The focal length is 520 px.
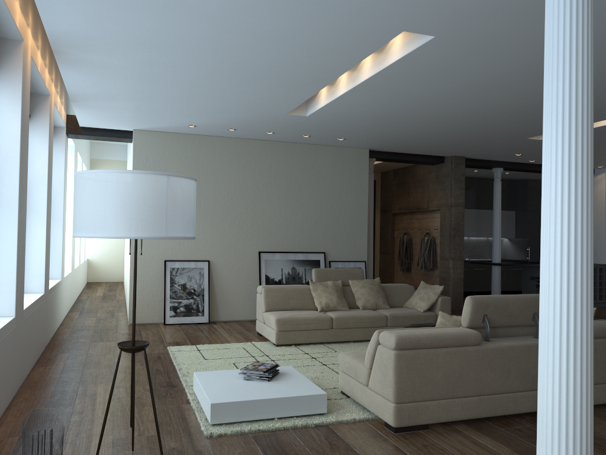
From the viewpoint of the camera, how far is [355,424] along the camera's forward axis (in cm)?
391

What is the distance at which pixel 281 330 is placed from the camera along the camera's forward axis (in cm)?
652

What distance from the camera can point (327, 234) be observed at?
9122mm

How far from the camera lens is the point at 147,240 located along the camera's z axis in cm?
813

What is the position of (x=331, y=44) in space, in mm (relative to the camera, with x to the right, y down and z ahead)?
(235, -1525, 4384)

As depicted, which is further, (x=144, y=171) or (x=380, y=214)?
(x=380, y=214)

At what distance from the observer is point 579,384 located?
1.79 m

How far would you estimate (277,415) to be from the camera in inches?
154

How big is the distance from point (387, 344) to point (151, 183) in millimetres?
2051

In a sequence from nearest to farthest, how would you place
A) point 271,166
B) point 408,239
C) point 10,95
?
point 10,95
point 271,166
point 408,239

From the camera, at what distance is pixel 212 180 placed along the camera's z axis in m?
8.47

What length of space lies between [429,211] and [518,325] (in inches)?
263

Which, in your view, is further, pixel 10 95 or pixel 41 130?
pixel 41 130

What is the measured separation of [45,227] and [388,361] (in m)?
4.43

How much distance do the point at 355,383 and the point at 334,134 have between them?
472cm

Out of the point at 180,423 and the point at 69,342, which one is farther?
the point at 69,342

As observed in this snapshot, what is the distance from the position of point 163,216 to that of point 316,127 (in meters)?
5.07

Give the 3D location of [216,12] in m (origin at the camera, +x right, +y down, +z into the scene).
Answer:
(-0.62, -1.55, 3.79)

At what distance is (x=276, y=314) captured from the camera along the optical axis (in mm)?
6755

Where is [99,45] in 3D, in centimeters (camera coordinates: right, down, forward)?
(-175, -156, 451)

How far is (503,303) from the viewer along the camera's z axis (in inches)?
167

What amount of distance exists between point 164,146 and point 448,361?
5884 mm

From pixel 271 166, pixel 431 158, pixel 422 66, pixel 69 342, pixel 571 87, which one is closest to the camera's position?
pixel 571 87
